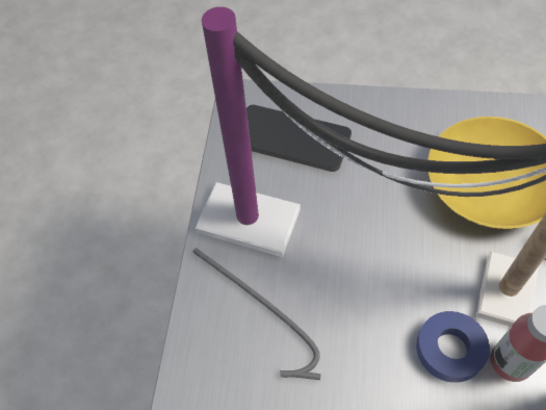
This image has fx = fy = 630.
> Check which of the bottle at pixel x=529, y=342 and the phone at pixel x=290, y=138 is farther from the camera.
A. the phone B. the bottle
A
> Depth to the point at x=366, y=171, please.
A. 0.78 metres B. 1.57 metres C. 3.16 metres
A
> is the point at x=76, y=375 nearer to camera compared to the point at x=457, y=232
A. Yes B. No
B
> Estimate the camera's range to the point at x=488, y=111.
A. 0.44 metres B. 0.82 metres
B
> Check which of the point at x=309, y=346 and the point at x=139, y=242 is farther from the camera.
A. the point at x=139, y=242 B. the point at x=309, y=346
A
